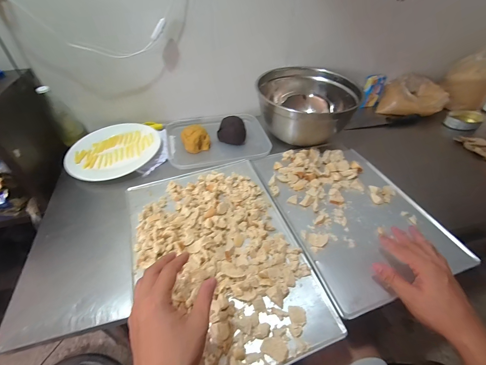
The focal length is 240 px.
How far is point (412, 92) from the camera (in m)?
0.85
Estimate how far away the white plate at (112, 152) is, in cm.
70.7
